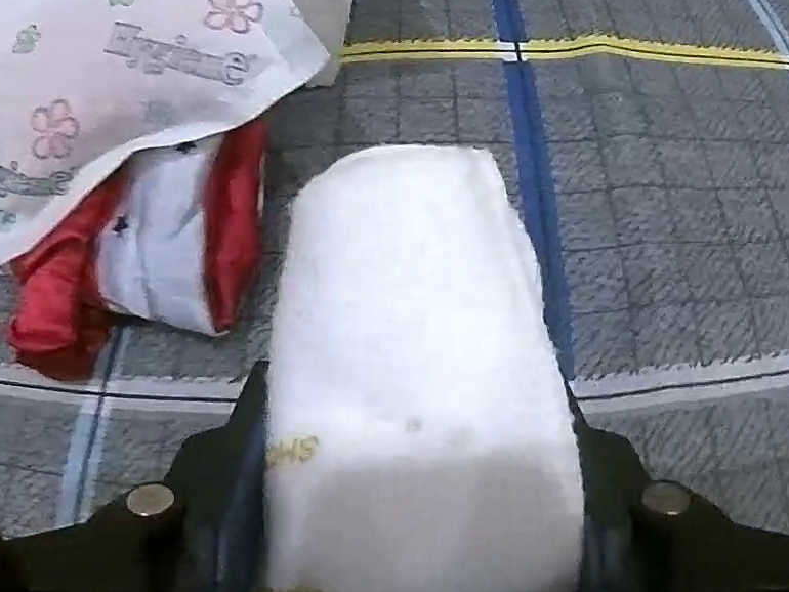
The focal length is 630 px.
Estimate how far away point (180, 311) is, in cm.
12.8
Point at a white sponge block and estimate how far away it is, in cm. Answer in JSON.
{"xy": [411, 342], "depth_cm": 9.7}
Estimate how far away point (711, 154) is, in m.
0.16
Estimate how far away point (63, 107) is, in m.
0.12
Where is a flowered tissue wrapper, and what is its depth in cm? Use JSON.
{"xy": [124, 35], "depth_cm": 12.4}
